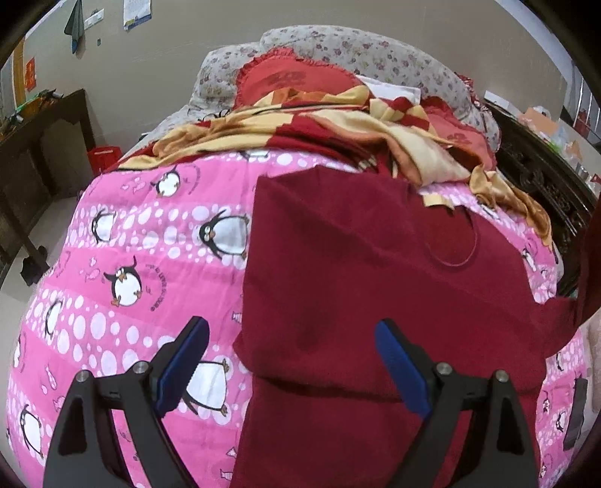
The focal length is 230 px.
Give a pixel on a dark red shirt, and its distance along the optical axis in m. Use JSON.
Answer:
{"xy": [357, 285], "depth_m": 0.186}

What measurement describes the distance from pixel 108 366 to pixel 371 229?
0.897 ft

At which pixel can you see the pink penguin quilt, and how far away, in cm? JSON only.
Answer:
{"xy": [143, 270], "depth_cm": 19.3}

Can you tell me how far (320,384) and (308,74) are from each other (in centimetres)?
68.9

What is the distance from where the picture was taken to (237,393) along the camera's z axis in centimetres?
15.4

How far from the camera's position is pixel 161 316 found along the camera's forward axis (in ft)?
0.568

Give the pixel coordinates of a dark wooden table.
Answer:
(41, 143)

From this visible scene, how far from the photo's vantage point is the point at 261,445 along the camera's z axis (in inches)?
4.78

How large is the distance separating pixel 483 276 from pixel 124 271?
1.250 ft

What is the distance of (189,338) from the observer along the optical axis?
0.294 ft

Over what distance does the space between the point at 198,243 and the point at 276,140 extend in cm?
16.2

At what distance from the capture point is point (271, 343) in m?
0.157

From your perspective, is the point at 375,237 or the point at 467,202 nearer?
the point at 375,237

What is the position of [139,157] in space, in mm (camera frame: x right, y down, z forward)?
(-264, -173, 312)

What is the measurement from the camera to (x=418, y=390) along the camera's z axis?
6.4cm

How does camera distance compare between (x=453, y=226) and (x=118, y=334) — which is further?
(x=453, y=226)

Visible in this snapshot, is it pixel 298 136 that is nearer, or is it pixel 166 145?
pixel 298 136

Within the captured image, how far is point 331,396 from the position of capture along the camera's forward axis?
5.78 inches

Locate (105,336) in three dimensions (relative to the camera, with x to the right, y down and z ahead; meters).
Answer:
(-0.164, 0.071, 0.145)

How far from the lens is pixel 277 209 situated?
0.184 meters
